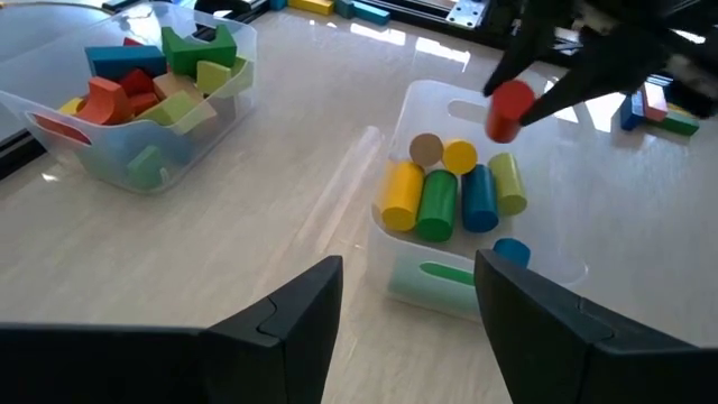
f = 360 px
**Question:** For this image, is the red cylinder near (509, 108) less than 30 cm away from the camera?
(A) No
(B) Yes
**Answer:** B

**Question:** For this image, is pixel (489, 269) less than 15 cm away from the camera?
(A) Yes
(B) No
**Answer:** A

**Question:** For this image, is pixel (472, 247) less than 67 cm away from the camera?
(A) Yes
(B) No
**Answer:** A

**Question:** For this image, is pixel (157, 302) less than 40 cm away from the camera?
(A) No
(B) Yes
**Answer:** B

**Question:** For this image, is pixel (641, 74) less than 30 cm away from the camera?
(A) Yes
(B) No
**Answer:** A

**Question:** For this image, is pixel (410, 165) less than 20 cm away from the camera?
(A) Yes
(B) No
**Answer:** B

